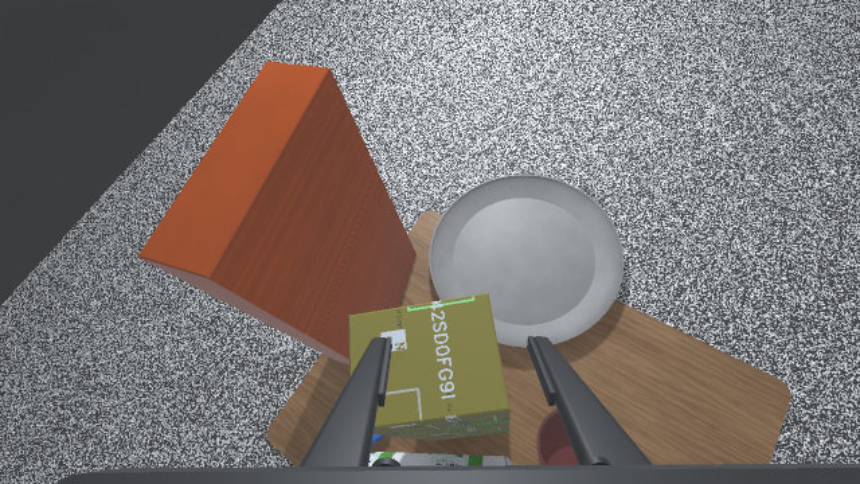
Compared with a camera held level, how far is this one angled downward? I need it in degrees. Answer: 62
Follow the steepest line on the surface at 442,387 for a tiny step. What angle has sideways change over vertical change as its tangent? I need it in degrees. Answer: 90
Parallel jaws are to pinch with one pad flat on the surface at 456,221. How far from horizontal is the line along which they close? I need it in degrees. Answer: 67
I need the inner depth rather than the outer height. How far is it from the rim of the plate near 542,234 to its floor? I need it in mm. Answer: 12
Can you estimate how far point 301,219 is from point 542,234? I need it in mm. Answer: 273
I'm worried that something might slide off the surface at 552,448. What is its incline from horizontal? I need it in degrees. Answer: 0
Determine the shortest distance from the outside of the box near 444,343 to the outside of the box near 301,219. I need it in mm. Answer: 52
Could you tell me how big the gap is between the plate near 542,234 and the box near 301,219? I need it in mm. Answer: 17
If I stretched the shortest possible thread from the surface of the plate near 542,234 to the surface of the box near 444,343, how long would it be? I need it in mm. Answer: 22
